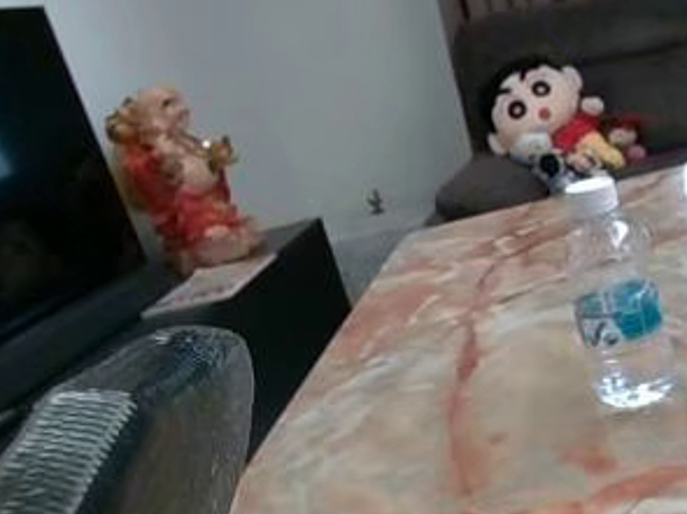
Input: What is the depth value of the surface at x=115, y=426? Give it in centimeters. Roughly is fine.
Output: Close to 7 cm.
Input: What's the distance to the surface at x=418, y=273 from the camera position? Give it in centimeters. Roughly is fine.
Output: The camera is 102 cm from the surface at x=418, y=273.
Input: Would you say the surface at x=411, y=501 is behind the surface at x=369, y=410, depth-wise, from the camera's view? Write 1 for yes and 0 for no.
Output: 0
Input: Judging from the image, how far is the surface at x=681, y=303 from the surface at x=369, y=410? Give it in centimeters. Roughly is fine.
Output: 25 cm or so.
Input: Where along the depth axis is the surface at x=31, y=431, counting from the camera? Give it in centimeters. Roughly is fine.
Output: The depth is 7 cm.
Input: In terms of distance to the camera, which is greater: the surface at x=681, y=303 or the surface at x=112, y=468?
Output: The more distant is the surface at x=681, y=303.
